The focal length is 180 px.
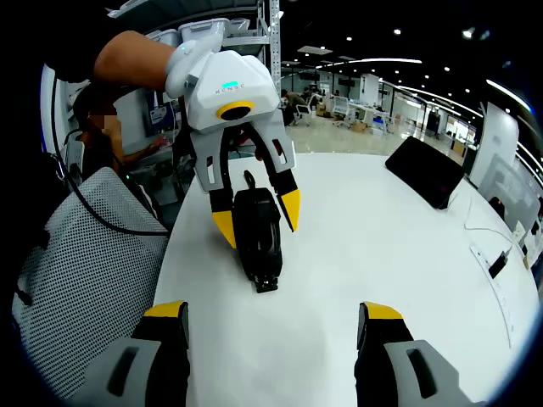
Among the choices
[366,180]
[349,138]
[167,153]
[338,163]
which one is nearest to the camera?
[366,180]

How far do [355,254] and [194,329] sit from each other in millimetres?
224

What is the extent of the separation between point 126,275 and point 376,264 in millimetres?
337

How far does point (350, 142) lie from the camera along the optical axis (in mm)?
2504

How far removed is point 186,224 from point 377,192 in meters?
0.388

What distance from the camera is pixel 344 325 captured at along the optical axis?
0.156m

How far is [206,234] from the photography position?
0.872 ft

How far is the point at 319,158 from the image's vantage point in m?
0.473

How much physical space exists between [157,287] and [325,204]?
29.8 cm

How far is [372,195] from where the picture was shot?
1.096ft

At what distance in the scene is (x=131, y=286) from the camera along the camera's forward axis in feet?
0.557

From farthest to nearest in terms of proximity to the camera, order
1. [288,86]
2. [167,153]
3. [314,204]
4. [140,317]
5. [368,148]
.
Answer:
[288,86] > [368,148] > [167,153] > [314,204] > [140,317]

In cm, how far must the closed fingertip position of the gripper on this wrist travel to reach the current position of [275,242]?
6.2

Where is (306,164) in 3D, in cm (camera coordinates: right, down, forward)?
(8.5, -12.8, 43.7)

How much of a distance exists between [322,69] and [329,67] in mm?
224

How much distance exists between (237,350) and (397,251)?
254mm

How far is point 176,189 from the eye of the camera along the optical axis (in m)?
1.276

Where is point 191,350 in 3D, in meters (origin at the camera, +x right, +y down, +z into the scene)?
(-0.085, 0.141, 0.134)

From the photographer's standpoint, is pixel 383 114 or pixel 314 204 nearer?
pixel 314 204

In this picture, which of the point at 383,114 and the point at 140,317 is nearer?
the point at 140,317

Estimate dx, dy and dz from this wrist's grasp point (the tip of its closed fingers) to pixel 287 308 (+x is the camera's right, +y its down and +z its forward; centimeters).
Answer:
(1.2, 3.9, 5.2)

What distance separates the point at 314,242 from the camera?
0.811 ft

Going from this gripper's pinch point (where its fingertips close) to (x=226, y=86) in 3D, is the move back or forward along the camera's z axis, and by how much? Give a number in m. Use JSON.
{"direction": "back", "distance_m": 0.028}

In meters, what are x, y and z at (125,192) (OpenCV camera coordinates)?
(-0.228, -0.035, 0.207)

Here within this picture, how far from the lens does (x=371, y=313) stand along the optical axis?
0.086 metres

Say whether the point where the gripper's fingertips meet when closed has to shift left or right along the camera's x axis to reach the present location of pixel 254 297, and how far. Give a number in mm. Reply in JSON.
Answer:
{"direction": "left", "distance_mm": 24}

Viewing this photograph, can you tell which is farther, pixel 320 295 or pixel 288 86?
pixel 288 86
